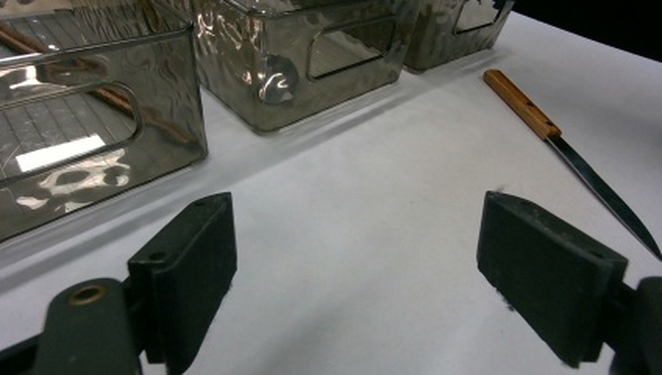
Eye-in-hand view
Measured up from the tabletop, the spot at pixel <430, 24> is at 47 millimeters.
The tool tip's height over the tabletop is 56 millimeters.
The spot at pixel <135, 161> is 19 millimeters above the tabletop.
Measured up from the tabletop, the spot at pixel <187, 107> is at 39 millimeters.
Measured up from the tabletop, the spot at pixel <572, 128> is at 0 millimeters.
